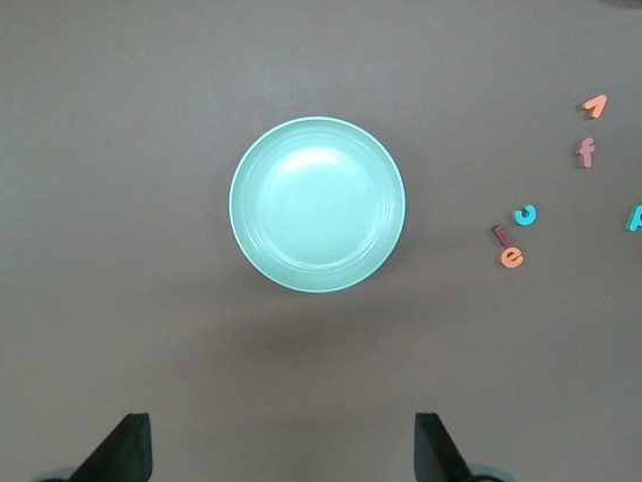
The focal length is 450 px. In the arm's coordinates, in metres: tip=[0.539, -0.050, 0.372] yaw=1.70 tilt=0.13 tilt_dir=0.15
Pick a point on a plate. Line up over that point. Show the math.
Plate: at (317, 203)
Spot straight below the gripper: (302, 238)
Offset right in the image ~ 0.017 m
Offset up in the image ~ 0.041 m
Image right, in the arm's axes = (cos(yaw), sin(yaw)) = (cos(1.70), sin(1.70)) = (-0.129, 0.992)
Image up, in the arm's axes = (-sin(yaw), cos(yaw)) = (-0.992, -0.129)
Move = offset right * image right + offset up * image up = 0.017 * (-0.129, 0.992) + 0.041 * (-0.992, -0.129) = (-0.043, 0.012) m
Target = tip + move = (0.539, -0.050) + (-0.043, 0.012) = (0.496, -0.038) m
Distance to move = sqrt((-0.043)**2 + 0.012**2) = 0.045 m
Lined up already (within 0.02 m)? 0.045 >= 0.02, so no
